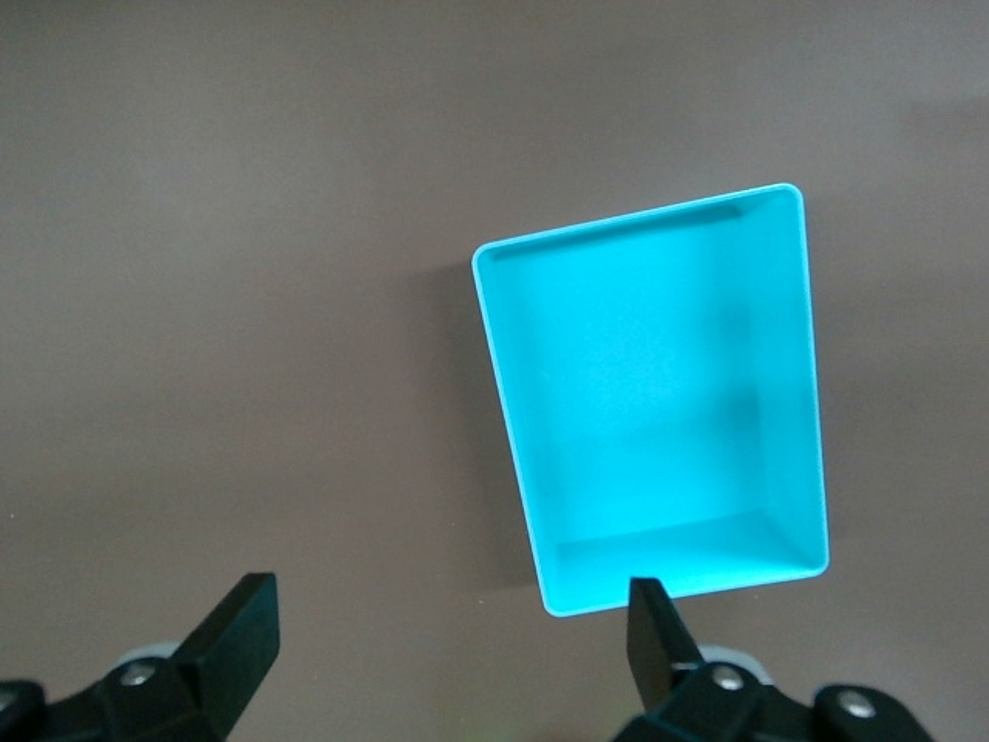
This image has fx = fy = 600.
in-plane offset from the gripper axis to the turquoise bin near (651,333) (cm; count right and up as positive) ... 16, 5
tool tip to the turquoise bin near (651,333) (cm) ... 43
